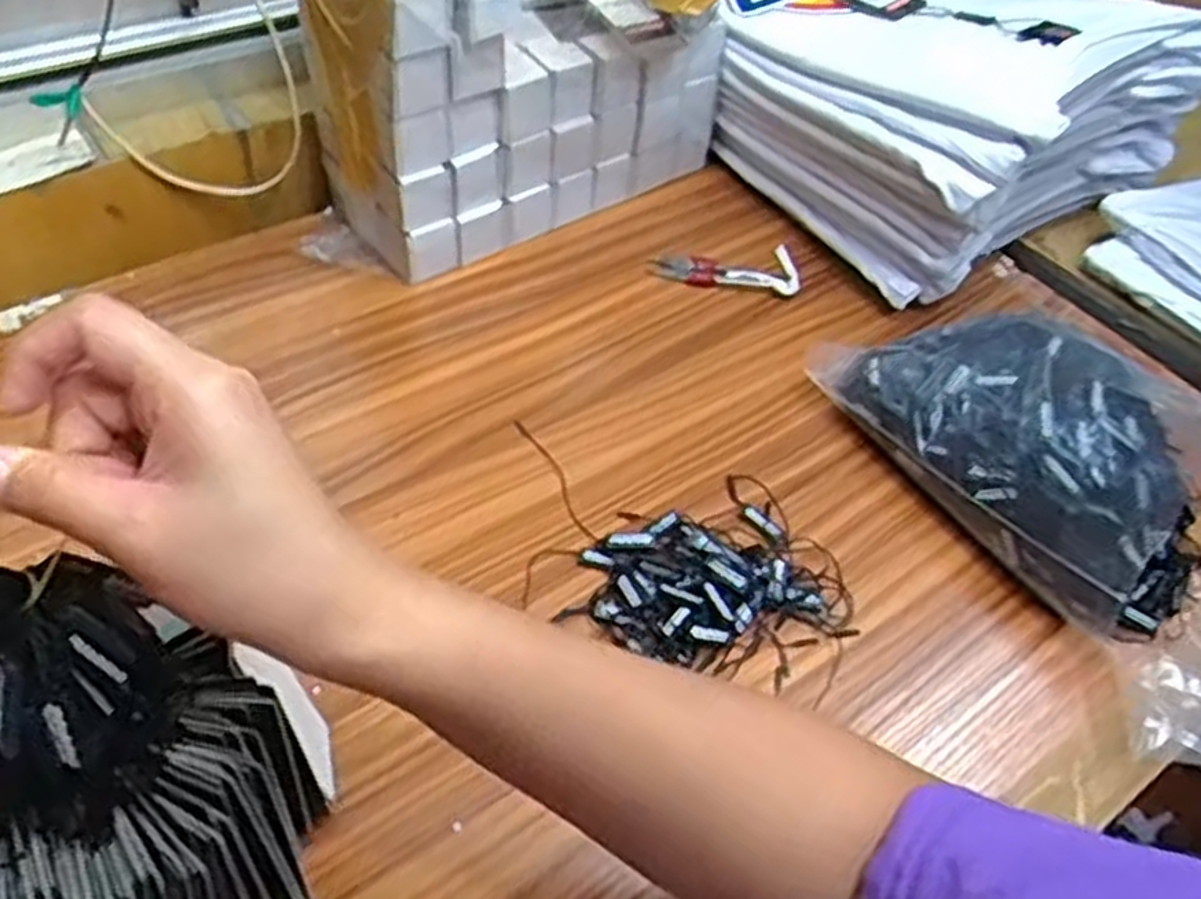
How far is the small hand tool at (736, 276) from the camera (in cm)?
75.2
